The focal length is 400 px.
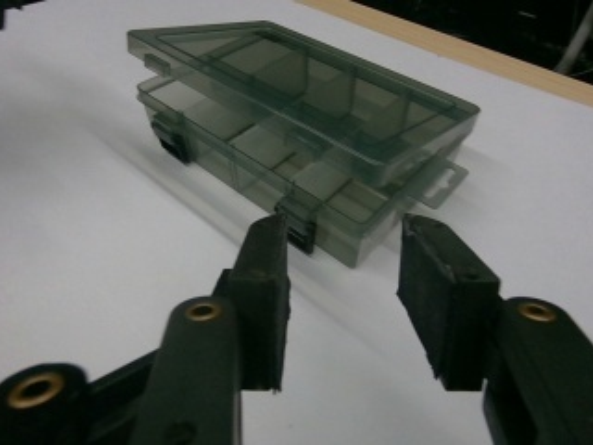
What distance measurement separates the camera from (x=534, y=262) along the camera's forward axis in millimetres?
234

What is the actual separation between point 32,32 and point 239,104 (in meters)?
0.344

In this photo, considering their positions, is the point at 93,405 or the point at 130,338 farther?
the point at 130,338

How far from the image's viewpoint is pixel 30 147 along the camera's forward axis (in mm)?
303

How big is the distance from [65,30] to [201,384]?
499 mm

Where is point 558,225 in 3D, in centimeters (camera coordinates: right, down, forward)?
(17.0, 0.2, 25.3)

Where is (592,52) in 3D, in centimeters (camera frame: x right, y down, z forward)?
(115.9, -66.6, 152.4)

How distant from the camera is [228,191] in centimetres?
27.3

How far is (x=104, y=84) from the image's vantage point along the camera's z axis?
36.3 centimetres

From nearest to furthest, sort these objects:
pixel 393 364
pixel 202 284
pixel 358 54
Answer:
1. pixel 393 364
2. pixel 202 284
3. pixel 358 54

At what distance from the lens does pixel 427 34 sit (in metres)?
0.490

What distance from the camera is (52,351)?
20.0 cm

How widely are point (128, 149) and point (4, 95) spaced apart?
14.4 centimetres

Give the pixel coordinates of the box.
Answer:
(308, 121)

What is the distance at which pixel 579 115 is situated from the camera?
33.3cm

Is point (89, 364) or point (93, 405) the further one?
point (89, 364)

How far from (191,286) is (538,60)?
2011 millimetres

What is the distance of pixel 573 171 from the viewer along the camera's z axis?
0.941 ft
